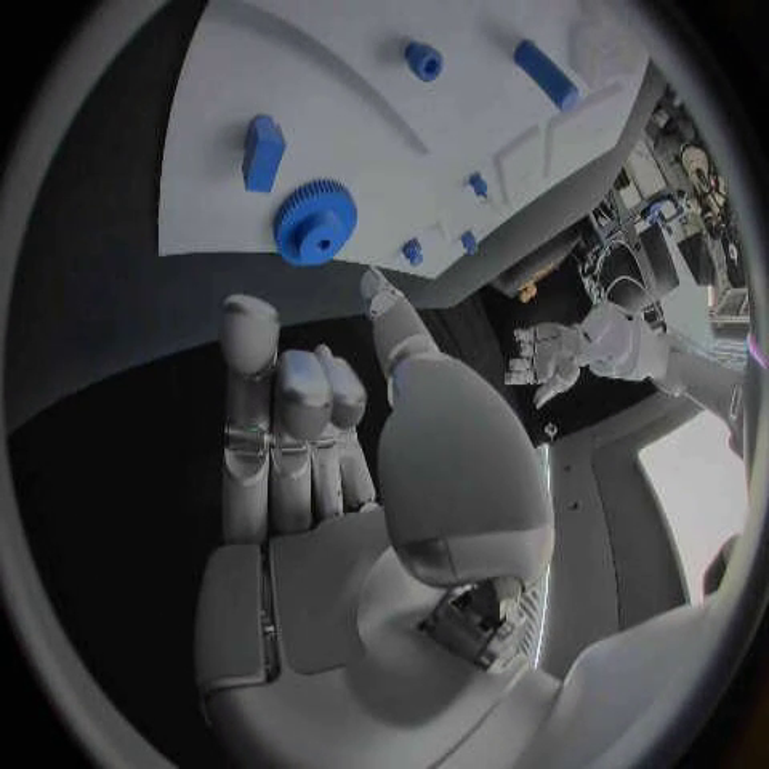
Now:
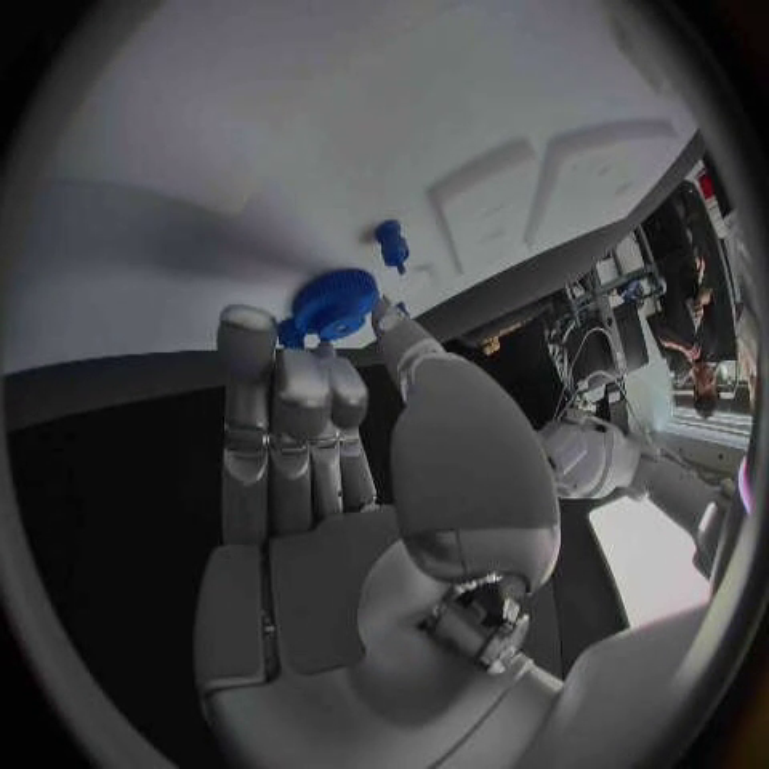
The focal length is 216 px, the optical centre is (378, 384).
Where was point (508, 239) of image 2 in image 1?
[533, 177]
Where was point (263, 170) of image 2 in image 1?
[440, 148]
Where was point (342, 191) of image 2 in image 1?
[462, 159]
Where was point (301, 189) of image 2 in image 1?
[448, 158]
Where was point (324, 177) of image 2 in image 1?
[458, 153]
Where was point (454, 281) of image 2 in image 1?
[501, 211]
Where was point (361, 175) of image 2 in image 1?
[470, 152]
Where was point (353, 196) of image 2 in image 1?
[465, 162]
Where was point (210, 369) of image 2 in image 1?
[339, 292]
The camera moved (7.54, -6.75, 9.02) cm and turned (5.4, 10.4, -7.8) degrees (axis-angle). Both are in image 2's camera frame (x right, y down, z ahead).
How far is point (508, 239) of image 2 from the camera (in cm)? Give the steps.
In image 1: (533, 177)
Lens distortion: too large to triangulate
Depth ≈ 13.2 cm
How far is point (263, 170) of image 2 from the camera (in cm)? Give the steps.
In image 1: (440, 148)
Lens distortion: too large to triangulate
Depth ≈ 4.9 cm
